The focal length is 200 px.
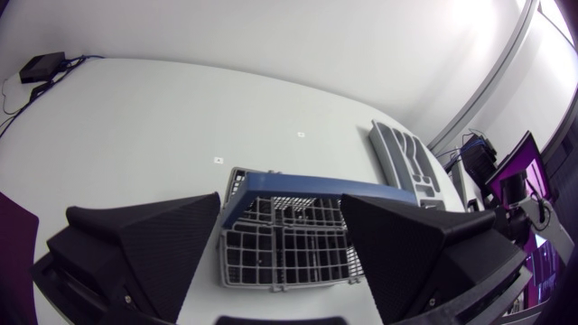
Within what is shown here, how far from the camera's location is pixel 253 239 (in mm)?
207

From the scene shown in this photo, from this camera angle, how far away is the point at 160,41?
0.511 m

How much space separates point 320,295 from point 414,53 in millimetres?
899

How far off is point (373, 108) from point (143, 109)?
869mm

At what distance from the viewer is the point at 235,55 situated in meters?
0.614

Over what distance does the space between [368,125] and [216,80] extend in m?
0.559

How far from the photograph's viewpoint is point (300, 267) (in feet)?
0.656

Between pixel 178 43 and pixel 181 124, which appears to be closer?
pixel 181 124

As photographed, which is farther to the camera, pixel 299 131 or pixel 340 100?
pixel 340 100

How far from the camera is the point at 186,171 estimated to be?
0.356m

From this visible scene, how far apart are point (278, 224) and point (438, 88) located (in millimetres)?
1104

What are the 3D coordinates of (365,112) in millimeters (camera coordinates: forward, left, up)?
(783, -348, 144)

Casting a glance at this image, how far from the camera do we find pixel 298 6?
508 millimetres

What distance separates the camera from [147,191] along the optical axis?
29.9 centimetres

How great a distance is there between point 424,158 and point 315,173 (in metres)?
0.524

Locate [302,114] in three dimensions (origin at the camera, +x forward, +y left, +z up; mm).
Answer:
(606, -67, 100)

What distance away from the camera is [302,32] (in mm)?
578

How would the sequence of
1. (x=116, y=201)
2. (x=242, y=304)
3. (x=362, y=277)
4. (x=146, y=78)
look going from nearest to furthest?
(x=362, y=277) < (x=242, y=304) < (x=116, y=201) < (x=146, y=78)

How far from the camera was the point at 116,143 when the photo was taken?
1.068ft

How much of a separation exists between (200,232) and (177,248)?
2.0 centimetres

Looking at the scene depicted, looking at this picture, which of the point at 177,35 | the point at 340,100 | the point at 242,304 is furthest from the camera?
the point at 340,100

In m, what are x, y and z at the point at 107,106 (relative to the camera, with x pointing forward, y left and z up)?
(0.365, 0.430, 0.100)
